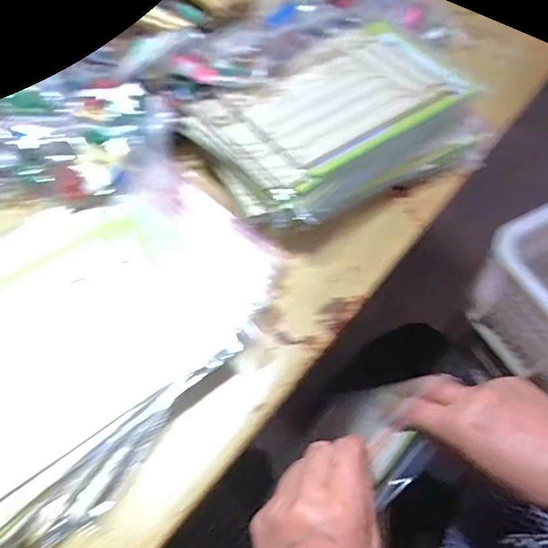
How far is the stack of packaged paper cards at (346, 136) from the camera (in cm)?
42.6
